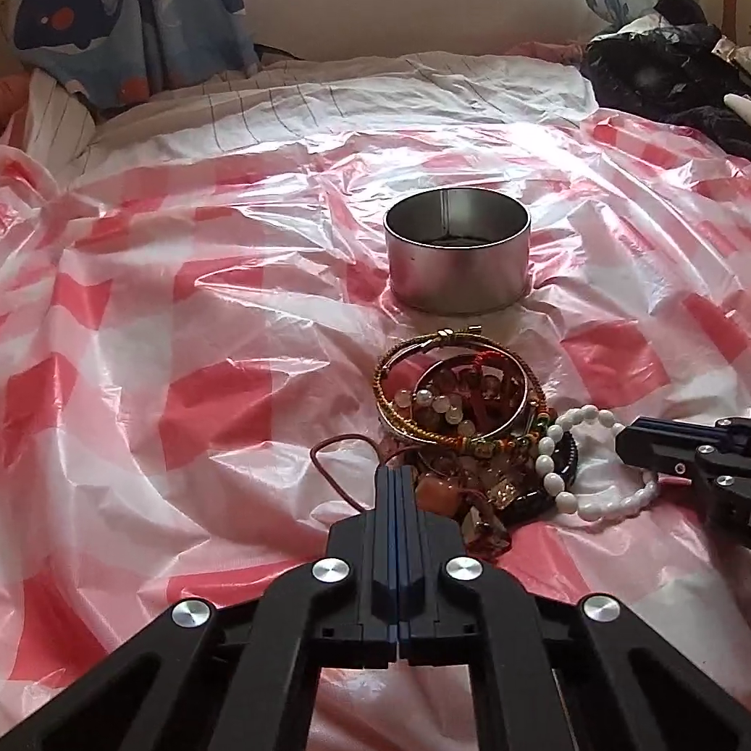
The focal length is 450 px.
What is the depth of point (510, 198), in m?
0.292
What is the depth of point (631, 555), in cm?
14.1
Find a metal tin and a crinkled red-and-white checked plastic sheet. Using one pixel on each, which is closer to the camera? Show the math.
Metal tin: pixel (482, 261), depth: about 25.0 cm
Crinkled red-and-white checked plastic sheet: pixel (68, 408), depth: about 16.7 cm
Depths: 16.7 < 25.0
Answer: crinkled red-and-white checked plastic sheet
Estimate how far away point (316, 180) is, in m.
0.394
